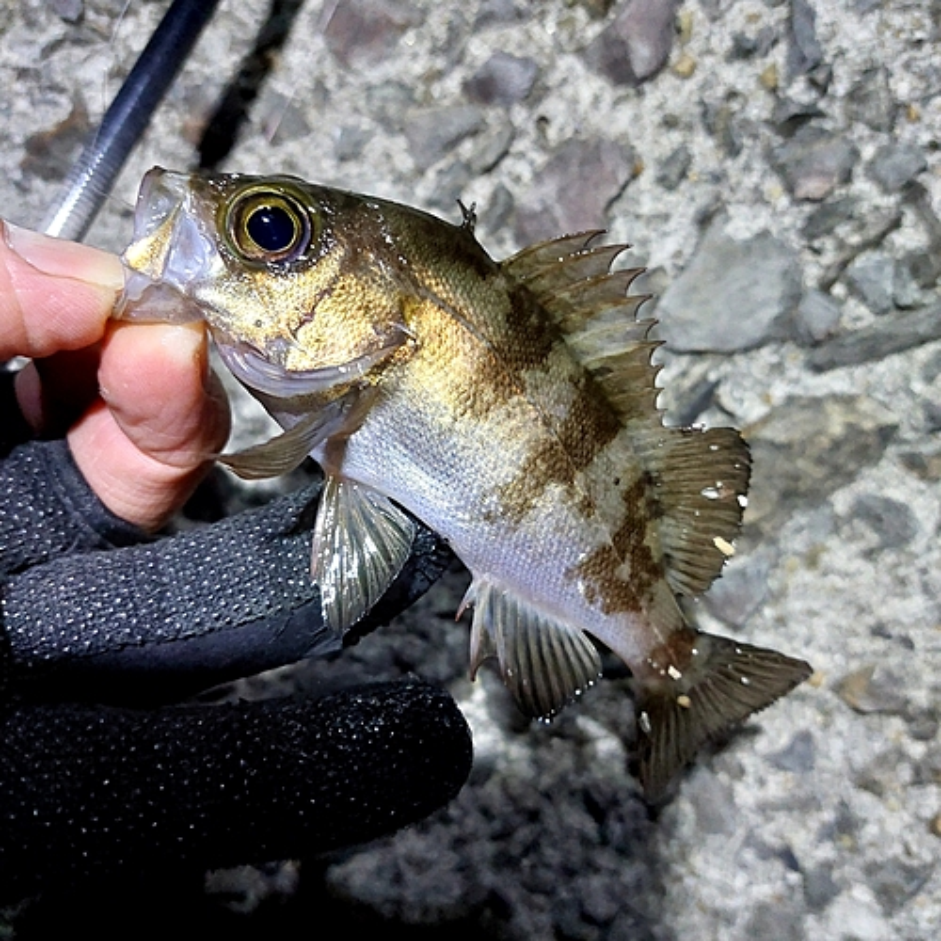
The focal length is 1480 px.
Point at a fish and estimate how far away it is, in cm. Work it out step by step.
Location: (475, 433)
Edge pixels: (159, 168), (768, 704)
Size in the image = √((768 - 159)² + (704 - 168)²) = 811 px
Real size ≈ 12.8 cm
Depth = focal length × real size / size in the image = 1480 × 12.8 / 811 = 23.4 cm
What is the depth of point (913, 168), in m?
0.287
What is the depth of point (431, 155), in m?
0.312
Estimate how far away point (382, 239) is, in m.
0.227
